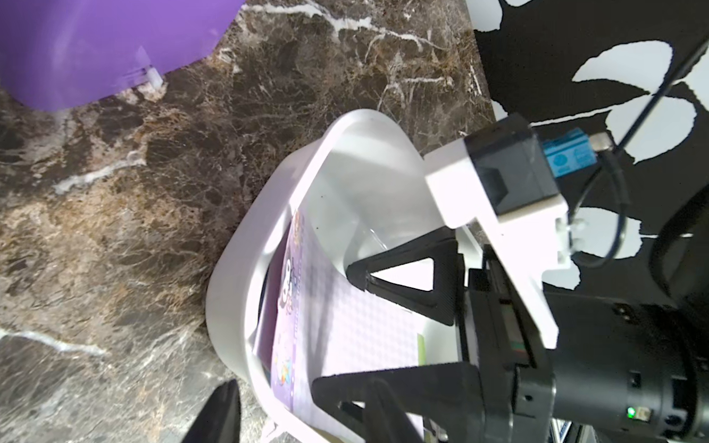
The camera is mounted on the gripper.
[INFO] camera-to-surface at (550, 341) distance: 17.6 centimeters
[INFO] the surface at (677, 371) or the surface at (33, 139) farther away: The surface at (677, 371)
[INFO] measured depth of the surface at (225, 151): 20.6 centimeters
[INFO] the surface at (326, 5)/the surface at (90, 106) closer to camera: The surface at (90, 106)
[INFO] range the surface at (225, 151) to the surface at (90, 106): 7.4 centimeters
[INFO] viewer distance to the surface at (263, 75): 23.1 centimeters
